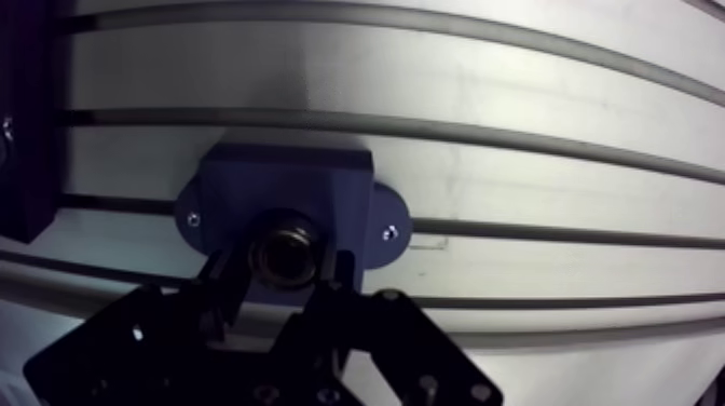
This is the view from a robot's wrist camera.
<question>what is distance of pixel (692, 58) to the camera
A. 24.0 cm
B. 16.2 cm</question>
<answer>B</answer>
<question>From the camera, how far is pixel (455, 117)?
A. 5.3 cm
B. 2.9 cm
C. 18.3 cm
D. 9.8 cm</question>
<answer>C</answer>
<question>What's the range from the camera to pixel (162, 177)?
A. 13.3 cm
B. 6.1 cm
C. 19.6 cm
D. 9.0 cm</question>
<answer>C</answer>
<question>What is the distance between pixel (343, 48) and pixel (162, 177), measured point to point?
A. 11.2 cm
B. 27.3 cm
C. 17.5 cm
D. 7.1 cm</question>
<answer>A</answer>
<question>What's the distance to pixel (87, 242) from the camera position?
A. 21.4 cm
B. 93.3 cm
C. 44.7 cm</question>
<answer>A</answer>
